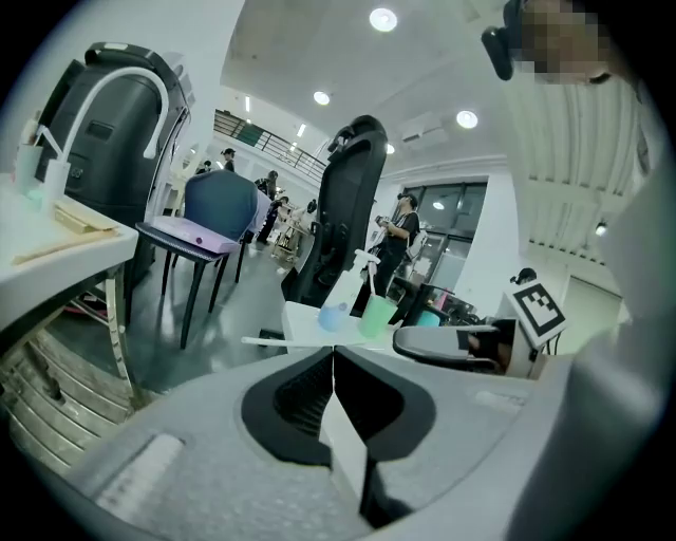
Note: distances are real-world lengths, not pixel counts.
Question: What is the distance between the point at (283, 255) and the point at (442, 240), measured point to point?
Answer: 439 cm

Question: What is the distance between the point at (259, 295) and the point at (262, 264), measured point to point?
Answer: 107 cm

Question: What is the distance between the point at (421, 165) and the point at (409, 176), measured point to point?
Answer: 76 cm

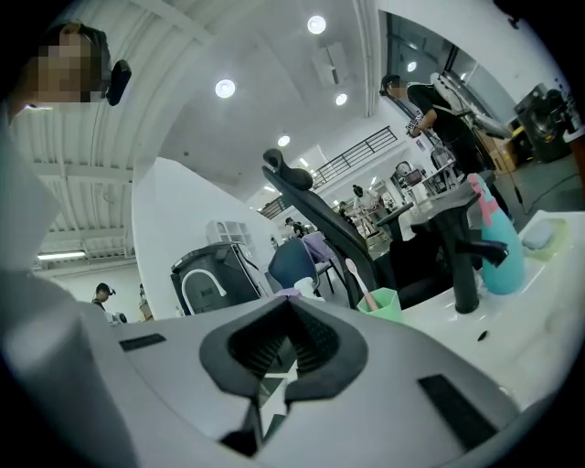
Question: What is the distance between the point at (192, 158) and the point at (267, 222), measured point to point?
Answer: 378 cm

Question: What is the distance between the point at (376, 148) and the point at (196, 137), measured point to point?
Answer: 662 cm

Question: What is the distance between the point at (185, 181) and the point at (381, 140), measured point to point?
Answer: 662 cm

